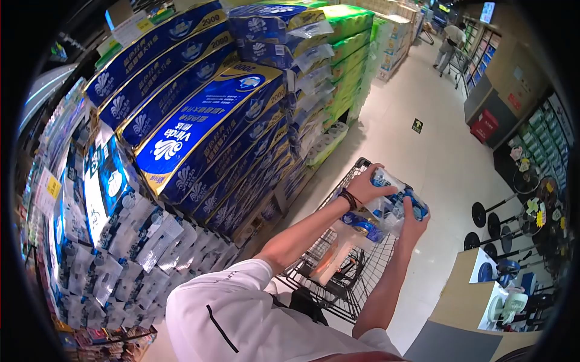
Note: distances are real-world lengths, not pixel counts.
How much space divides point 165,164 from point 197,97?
267 mm

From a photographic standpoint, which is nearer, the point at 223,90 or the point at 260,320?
the point at 260,320

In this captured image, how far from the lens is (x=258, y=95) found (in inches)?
19.90

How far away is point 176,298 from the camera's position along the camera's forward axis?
17.4 cm

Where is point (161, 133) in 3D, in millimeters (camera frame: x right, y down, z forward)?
(-429, -178, 456)

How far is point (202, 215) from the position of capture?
24.35 inches

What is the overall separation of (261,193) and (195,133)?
54.4cm

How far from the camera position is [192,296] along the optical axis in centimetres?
18.5

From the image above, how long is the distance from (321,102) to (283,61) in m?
0.352

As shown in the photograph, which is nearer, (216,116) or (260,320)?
(260,320)

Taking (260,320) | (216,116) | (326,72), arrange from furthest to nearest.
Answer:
(326,72), (216,116), (260,320)

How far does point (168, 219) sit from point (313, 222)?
15.31 inches

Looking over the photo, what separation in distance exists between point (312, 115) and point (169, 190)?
0.717 m

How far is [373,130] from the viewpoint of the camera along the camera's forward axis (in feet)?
6.296

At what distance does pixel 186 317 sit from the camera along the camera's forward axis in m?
0.153

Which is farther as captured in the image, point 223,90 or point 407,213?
point 223,90

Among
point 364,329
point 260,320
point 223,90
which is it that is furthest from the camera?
point 223,90

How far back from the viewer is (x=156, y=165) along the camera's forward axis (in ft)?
1.341

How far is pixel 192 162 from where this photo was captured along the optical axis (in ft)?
1.427

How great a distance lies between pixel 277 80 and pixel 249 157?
30.7 cm

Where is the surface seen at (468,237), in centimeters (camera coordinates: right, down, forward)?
(189.7, 53.8, 133.5)

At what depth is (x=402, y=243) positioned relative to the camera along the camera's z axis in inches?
15.11

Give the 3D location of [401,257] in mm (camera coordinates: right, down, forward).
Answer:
(252, 165, 374)
